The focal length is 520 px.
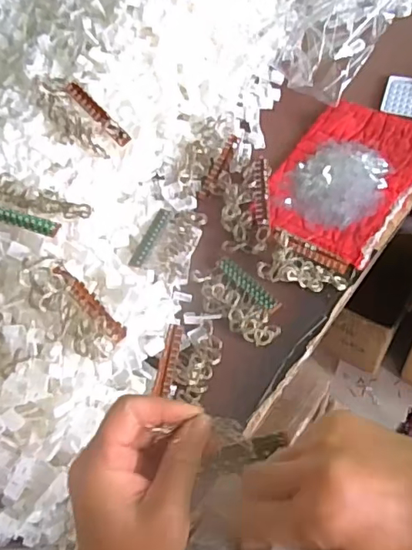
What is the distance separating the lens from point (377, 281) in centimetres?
129.9

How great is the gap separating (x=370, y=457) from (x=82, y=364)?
0.489m

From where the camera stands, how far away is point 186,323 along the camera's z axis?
0.769 m

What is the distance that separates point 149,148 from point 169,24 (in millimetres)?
217

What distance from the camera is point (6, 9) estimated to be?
40.61 inches

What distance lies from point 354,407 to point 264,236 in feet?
2.558

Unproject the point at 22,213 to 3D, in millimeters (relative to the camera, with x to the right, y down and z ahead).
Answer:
(-240, -81, 743)

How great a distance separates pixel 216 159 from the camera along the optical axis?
898 mm

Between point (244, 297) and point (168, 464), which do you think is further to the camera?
point (244, 297)

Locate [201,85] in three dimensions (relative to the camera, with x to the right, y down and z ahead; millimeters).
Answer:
(-5, -331, 931)

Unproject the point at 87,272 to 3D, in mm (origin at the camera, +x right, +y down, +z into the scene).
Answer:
(-161, -3, 762)

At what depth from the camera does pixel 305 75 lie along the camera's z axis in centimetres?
86.2

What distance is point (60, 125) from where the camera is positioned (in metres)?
0.815

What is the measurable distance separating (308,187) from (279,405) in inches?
24.40

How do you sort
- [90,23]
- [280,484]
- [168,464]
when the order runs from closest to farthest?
[280,484] → [168,464] → [90,23]

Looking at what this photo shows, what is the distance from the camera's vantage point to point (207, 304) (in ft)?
2.583

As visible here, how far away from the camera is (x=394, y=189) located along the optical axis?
0.823 m

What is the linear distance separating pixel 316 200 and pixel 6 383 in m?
0.513

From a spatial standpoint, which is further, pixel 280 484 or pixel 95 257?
pixel 95 257

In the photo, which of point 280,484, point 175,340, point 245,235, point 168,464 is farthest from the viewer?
point 245,235

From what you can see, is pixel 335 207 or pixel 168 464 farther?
pixel 335 207

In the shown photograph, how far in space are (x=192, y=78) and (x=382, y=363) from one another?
2.910 feet

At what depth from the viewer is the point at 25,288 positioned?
70.0cm
